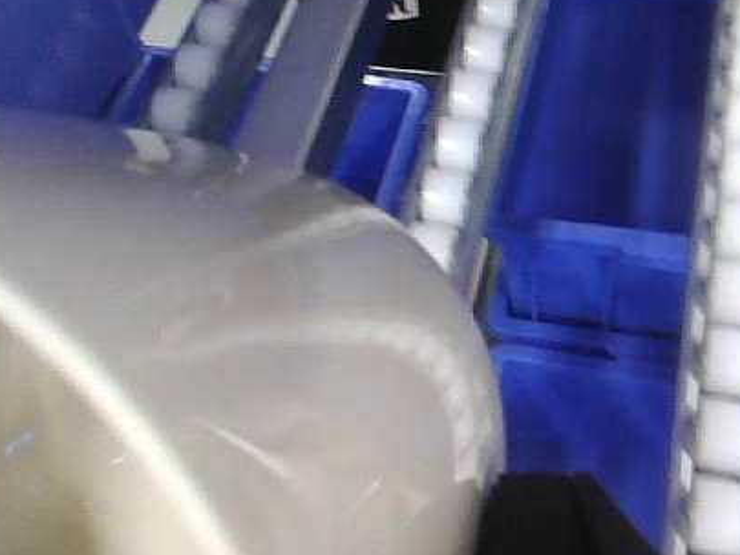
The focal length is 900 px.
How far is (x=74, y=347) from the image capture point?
0.068 metres

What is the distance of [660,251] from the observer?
66.4cm

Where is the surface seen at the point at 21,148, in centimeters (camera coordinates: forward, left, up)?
(9.4, 3.4, 1.3)

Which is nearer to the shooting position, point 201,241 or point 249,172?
point 201,241

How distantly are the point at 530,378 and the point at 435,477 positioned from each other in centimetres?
71.6

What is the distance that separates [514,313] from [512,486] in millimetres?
709

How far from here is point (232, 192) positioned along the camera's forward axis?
0.108 m

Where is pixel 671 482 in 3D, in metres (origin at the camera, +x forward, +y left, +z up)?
(0.379, -0.128, -0.087)

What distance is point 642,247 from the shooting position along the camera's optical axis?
26.37 inches

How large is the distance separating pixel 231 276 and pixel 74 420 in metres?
0.088

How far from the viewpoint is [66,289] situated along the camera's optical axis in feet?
0.235

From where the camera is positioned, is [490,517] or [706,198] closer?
[490,517]

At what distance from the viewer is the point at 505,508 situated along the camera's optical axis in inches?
4.10

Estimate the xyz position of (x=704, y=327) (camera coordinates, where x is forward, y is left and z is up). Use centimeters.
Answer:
(40.3, -15.1, -2.3)

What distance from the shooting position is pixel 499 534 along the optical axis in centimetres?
9.9

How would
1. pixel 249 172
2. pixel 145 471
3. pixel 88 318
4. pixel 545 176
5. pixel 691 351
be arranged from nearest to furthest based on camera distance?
pixel 88 318 → pixel 249 172 → pixel 145 471 → pixel 691 351 → pixel 545 176

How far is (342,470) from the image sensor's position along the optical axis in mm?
83

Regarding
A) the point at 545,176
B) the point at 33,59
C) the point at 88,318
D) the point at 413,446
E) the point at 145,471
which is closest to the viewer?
the point at 88,318

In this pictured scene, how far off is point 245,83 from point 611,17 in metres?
0.560

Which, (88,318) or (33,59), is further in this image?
(33,59)

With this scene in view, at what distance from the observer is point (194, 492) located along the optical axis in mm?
68

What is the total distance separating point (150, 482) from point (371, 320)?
74 mm

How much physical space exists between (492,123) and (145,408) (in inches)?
17.35
